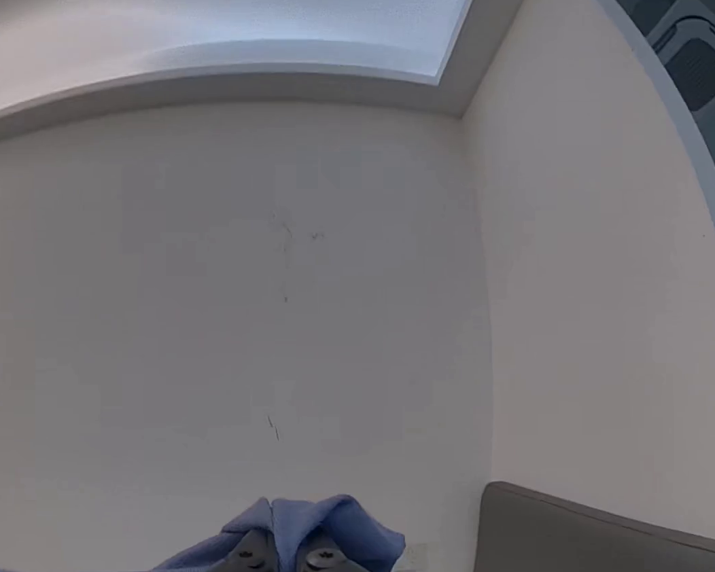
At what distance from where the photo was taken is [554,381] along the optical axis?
33.59 inches

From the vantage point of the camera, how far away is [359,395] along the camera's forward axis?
3.601 feet

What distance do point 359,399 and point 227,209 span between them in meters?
0.748

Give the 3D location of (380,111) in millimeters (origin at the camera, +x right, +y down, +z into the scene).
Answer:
(107, -697, 1459)

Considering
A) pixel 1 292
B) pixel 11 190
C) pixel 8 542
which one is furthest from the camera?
pixel 11 190

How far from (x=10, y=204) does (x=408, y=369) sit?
1.669 m

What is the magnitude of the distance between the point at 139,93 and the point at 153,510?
4.945 feet

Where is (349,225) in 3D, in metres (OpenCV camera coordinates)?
(-0.023, -0.198, 1.271)

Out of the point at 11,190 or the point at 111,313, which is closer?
the point at 111,313

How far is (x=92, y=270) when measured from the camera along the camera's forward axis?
1096 millimetres

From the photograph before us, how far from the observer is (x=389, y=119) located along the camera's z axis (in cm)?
145.0

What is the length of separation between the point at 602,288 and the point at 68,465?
1.529 metres

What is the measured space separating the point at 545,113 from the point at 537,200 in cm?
24.6

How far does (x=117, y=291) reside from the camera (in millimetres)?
1087

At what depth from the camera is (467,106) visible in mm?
1444

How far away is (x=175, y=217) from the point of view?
1.199 metres

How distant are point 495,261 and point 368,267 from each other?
0.415 m

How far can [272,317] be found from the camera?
44.66 inches

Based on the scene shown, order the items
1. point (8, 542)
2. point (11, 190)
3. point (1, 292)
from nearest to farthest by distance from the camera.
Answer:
point (8, 542) → point (1, 292) → point (11, 190)

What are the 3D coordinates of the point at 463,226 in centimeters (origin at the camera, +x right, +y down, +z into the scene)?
(37.2, -21.6, 133.9)

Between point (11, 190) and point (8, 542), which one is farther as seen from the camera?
point (11, 190)

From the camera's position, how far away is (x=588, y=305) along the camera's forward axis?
769mm
